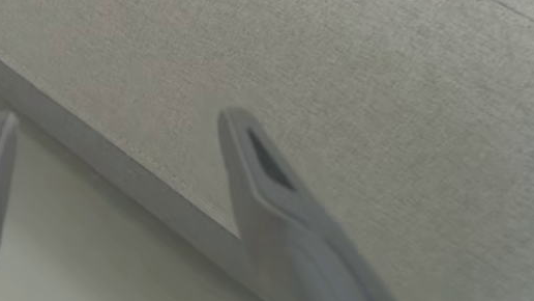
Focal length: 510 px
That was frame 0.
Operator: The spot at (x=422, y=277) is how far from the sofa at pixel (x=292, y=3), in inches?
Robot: 6.8 inches
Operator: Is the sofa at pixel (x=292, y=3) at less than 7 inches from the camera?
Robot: nope
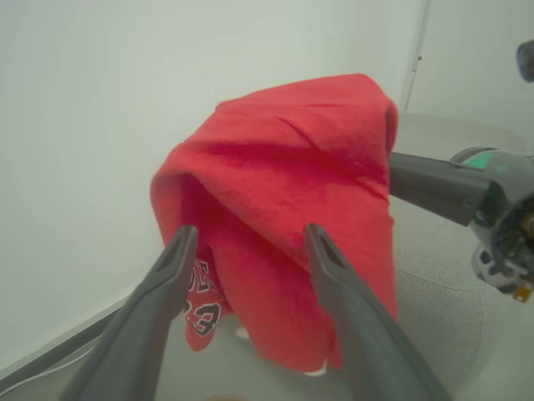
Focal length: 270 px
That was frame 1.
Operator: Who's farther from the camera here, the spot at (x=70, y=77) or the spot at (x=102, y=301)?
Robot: the spot at (x=102, y=301)
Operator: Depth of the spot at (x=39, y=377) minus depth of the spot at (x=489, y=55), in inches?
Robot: -29.5 inches
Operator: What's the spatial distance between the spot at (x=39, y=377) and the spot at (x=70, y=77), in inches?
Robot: 24.6 inches
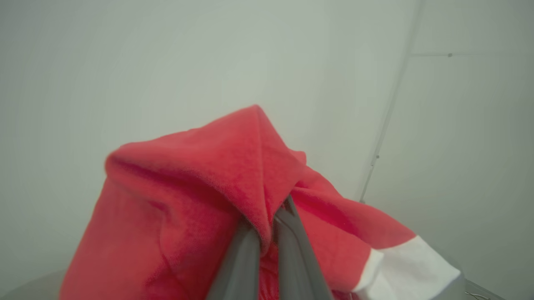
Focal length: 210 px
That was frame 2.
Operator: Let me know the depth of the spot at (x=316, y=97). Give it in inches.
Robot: 31.1 inches
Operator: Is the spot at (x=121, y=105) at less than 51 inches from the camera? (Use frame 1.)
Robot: yep
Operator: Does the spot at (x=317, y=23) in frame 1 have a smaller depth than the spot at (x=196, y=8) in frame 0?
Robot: nope
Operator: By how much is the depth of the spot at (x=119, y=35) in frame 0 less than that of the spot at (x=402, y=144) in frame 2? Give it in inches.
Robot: 30.2 inches
